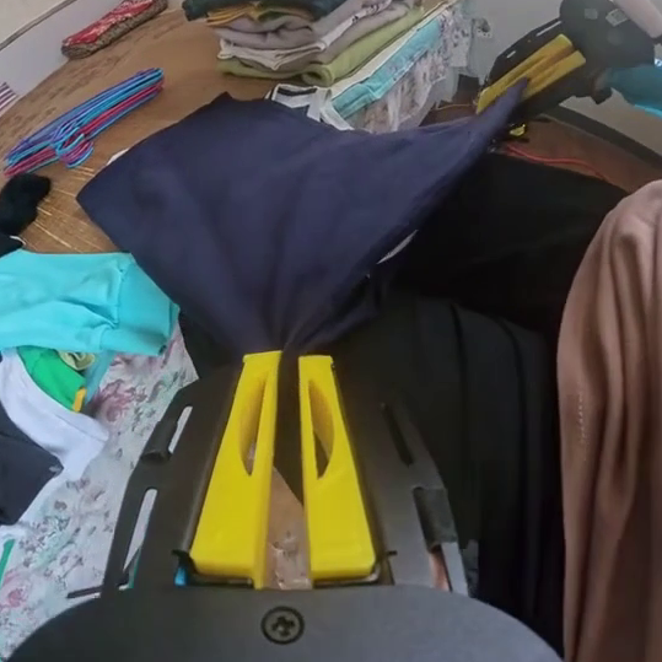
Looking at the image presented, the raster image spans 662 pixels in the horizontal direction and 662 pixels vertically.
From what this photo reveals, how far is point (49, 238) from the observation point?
45.5 cm

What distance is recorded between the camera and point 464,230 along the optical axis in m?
0.277

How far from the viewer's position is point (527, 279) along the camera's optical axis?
0.247m

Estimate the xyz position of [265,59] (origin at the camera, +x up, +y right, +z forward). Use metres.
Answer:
(0.551, -0.117, 0.574)

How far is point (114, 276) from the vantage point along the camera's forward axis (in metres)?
0.344

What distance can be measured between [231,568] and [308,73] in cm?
74.4

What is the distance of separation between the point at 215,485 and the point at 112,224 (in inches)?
18.79

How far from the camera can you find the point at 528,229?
0.829 feet

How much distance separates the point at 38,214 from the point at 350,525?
0.771 metres

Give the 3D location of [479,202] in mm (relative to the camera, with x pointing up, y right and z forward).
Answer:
(112, 130, 279)

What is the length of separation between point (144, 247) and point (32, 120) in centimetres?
126.7

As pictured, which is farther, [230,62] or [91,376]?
[230,62]

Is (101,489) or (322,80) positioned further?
(322,80)

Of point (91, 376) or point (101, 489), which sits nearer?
point (91, 376)

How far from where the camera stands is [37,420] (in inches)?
10.81

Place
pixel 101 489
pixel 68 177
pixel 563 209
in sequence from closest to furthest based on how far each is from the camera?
pixel 563 209 → pixel 101 489 → pixel 68 177

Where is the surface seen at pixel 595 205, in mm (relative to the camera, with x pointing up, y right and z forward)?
(107, 224, 238)

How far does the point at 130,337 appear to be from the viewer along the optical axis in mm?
341

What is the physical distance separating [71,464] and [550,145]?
1886mm

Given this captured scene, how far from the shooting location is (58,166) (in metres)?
0.593

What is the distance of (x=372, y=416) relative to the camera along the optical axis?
0.093 metres

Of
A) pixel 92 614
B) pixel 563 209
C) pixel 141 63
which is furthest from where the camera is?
pixel 141 63

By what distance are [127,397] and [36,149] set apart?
702mm
